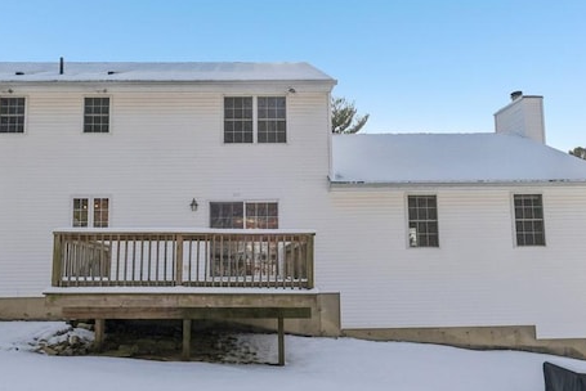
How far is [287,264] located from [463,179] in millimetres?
4951

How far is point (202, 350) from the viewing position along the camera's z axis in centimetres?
914

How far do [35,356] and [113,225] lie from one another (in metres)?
3.55

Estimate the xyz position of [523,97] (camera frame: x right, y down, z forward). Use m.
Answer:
(6.64, -2.85, 14.96)

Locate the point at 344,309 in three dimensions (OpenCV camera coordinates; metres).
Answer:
(1.13, 2.54, 11.07)

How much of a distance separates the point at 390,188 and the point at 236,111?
3.97 meters

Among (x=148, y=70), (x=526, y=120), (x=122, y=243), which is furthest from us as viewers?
(x=526, y=120)

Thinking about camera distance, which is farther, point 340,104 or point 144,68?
point 340,104

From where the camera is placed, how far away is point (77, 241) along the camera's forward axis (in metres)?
7.91

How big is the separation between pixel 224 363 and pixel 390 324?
170 inches

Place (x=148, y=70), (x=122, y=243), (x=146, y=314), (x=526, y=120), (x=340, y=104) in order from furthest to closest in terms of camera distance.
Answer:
(x=340, y=104)
(x=526, y=120)
(x=148, y=70)
(x=122, y=243)
(x=146, y=314)

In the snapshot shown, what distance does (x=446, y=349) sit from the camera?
35.1ft

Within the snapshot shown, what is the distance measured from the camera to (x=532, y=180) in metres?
11.6

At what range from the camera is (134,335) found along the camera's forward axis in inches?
378

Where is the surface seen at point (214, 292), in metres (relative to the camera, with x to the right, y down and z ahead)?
(-1.28, 1.58, 7.91)

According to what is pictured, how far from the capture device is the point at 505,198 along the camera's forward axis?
11.8 meters

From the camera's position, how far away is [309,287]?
8.17 metres

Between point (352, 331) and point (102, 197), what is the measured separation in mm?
6340

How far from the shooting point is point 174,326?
33.8 ft

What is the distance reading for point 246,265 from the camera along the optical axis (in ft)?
27.8

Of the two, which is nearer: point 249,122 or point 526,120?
point 249,122

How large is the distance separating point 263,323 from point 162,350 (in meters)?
2.56
